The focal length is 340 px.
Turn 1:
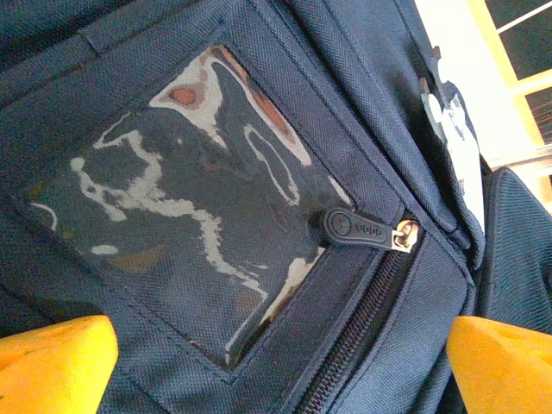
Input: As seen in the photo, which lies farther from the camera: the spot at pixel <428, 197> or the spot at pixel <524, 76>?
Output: spot at pixel <524, 76>
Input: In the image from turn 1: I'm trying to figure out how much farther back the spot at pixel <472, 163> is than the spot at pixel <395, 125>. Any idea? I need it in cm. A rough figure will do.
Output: 4
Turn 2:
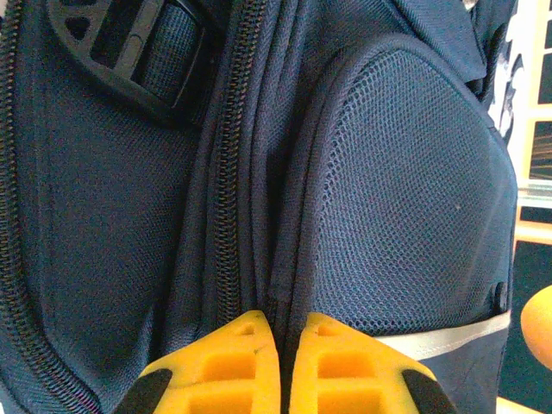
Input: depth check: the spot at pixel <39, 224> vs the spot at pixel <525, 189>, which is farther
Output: spot at pixel <525, 189>
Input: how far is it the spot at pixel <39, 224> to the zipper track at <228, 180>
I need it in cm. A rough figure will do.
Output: 5
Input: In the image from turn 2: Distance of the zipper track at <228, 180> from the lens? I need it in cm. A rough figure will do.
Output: 9
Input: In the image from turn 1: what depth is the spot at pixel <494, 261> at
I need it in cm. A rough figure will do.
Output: 19
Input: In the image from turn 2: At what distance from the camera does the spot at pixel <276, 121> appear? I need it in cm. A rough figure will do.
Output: 10
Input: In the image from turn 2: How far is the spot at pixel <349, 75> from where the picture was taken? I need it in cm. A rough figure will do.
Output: 10
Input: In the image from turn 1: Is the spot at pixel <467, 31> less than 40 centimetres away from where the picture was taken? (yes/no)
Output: yes
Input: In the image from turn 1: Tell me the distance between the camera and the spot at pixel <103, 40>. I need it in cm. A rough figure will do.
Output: 9
